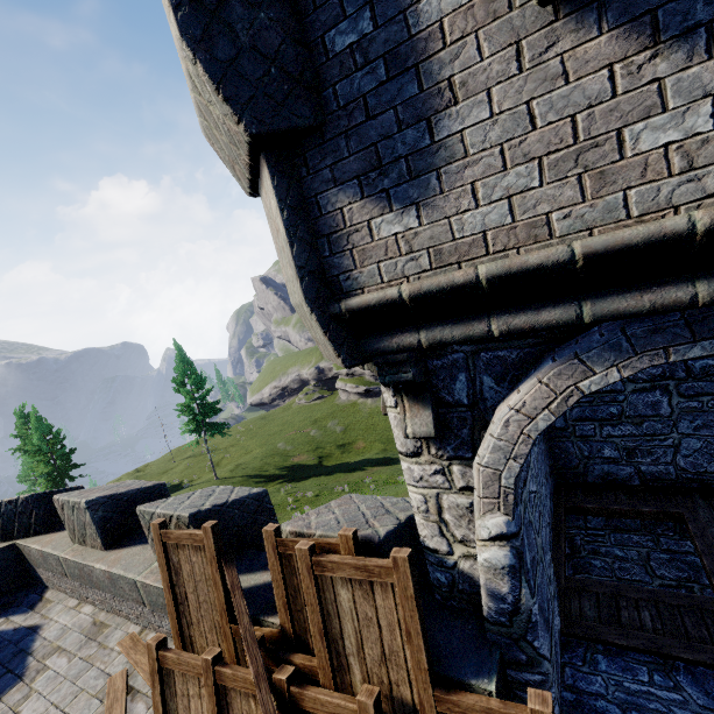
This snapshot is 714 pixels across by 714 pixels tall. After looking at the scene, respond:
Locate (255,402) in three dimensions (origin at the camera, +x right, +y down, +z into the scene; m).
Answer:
(-20.03, 9.01, 74.05)

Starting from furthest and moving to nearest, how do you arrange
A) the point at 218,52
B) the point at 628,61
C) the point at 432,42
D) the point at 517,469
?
the point at 517,469 → the point at 218,52 → the point at 432,42 → the point at 628,61

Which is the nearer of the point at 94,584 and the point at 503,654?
the point at 503,654

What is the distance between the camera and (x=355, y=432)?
48736mm

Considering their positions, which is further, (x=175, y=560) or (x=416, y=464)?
(x=175, y=560)

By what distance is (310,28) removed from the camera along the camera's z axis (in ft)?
8.11

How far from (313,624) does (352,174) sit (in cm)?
407

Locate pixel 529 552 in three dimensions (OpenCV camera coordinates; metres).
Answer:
(1.53, 1.74, 3.31)

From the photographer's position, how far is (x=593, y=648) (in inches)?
165

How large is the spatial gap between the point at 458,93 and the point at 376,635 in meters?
4.32

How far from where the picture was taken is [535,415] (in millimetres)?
2717

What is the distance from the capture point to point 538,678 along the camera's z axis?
11.0ft

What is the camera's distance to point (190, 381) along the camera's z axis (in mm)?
37709

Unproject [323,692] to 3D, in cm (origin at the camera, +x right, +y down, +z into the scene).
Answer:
(-32, 317, 355)

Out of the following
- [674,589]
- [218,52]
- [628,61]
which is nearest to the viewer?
[628,61]

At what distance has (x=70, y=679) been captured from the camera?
223 inches

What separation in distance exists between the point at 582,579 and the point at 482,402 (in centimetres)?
373

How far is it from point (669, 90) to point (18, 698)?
985 centimetres

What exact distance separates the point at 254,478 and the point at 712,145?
42050mm

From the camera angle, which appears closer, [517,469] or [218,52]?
[218,52]

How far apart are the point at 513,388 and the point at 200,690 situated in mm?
4789

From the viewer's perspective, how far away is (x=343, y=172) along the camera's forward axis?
2648 mm

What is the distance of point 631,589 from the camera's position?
4.67 metres
